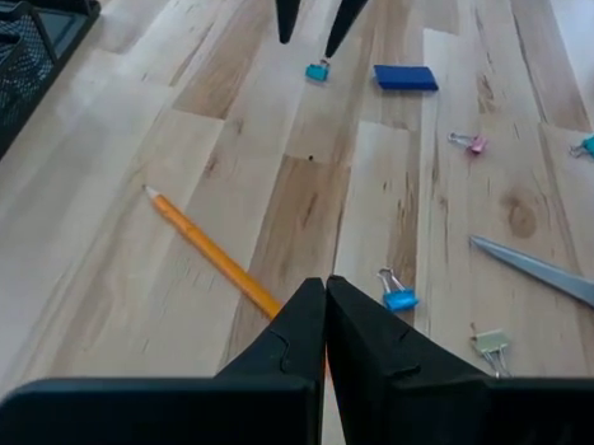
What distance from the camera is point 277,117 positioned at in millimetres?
276

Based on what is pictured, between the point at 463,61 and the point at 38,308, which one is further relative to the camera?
the point at 463,61

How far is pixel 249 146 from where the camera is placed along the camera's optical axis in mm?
257

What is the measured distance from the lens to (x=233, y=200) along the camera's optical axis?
23.2 centimetres

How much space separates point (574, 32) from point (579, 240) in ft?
0.858

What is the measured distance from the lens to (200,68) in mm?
298

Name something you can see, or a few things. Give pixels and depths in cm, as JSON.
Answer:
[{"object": "orange pencil", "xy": [211, 253], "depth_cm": 20.9}]

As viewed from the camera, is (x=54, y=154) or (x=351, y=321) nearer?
(x=351, y=321)

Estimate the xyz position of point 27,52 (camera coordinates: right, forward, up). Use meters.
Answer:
(-0.163, 0.245, 0.102)

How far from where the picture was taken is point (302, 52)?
1.057ft

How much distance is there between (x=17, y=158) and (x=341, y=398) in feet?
0.771

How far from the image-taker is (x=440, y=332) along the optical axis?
0.200m

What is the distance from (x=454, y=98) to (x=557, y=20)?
0.195 m

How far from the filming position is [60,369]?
17.1cm

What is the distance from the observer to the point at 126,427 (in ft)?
0.118

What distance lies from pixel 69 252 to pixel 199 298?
0.229 ft

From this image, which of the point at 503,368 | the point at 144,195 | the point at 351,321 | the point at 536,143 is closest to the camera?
the point at 351,321

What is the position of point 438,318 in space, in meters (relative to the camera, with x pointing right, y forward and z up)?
(0.070, 0.204, -0.048)
